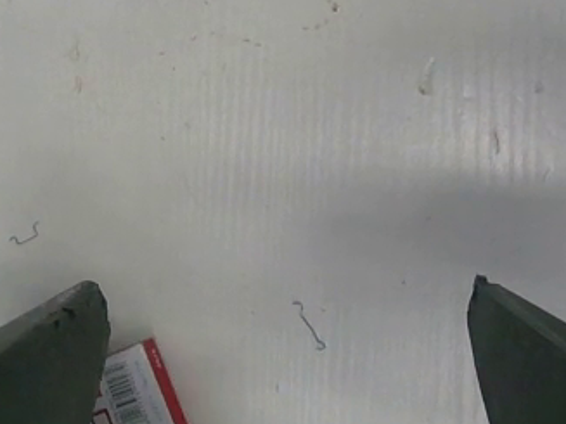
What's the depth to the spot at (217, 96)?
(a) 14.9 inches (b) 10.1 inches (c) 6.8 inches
(b) 10.1 inches
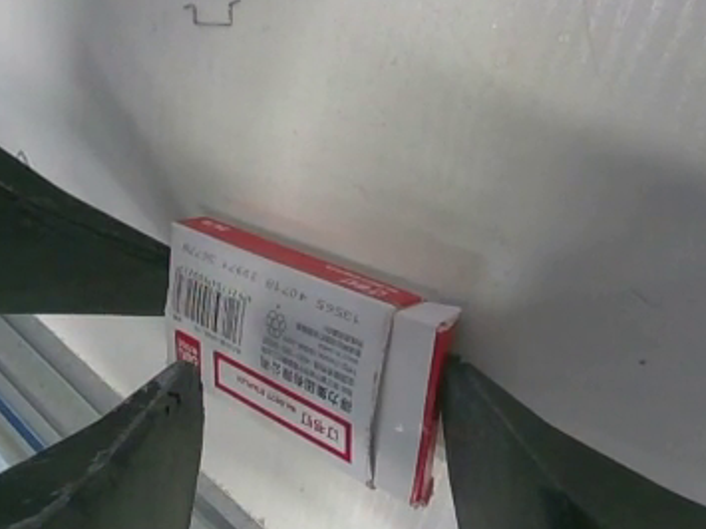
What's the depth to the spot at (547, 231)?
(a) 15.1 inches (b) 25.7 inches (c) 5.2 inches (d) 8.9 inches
(c) 5.2 inches
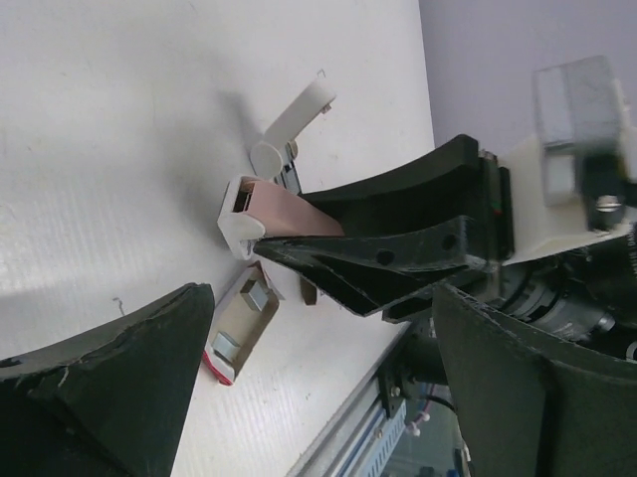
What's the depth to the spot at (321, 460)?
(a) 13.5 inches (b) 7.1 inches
(a) 13.5 inches
